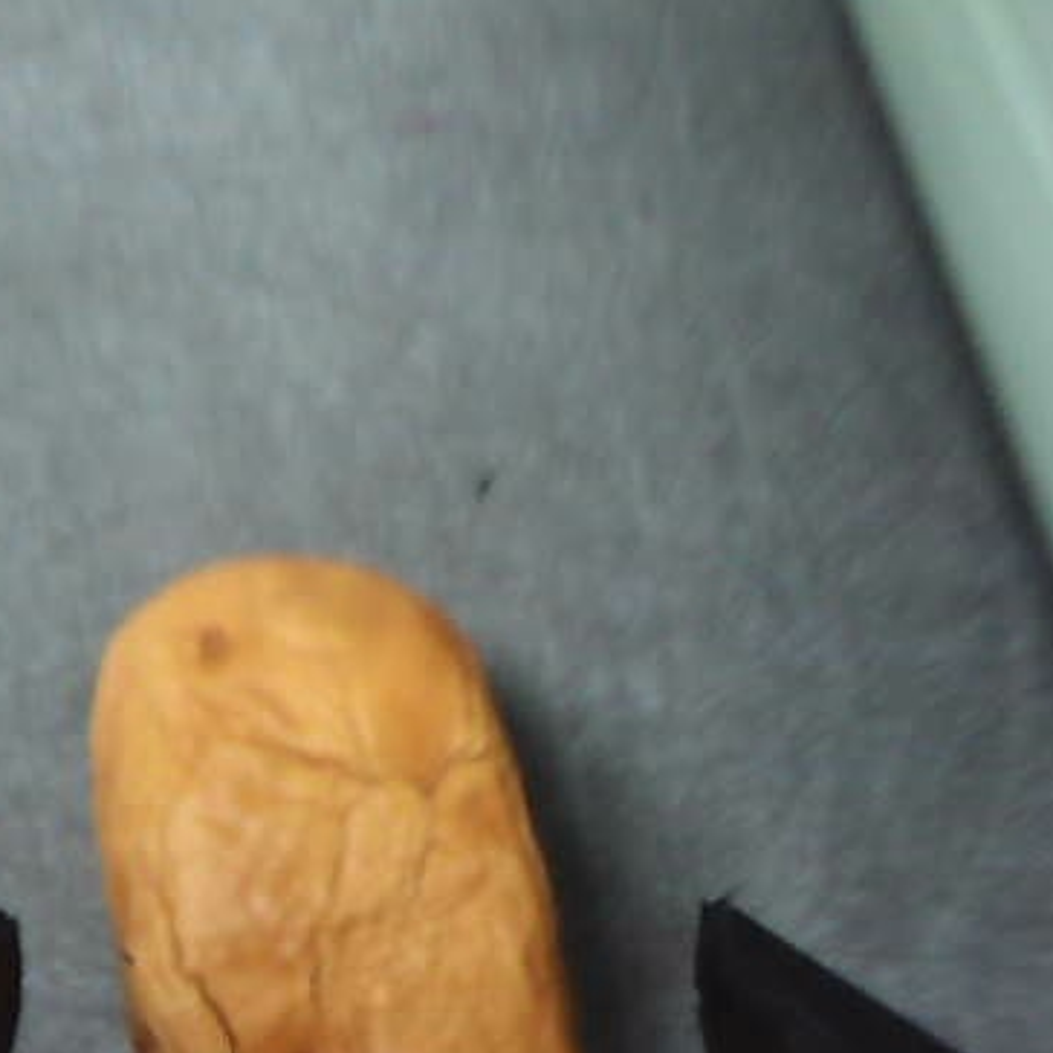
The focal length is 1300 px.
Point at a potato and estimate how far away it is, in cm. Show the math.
Location: (339, 947)
Edge pixels: (125, 983), (557, 922)
Apparent span = sqrt((557 - 125)^2 + (983 - 922)^2) = 436 px
Real span ≈ 4.4 cm
Depth = focal length * real span / apparent span = 1300 * 4.4 / 436 = 13.1 cm
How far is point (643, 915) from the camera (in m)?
0.174
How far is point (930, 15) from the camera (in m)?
0.170
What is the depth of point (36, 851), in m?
0.178
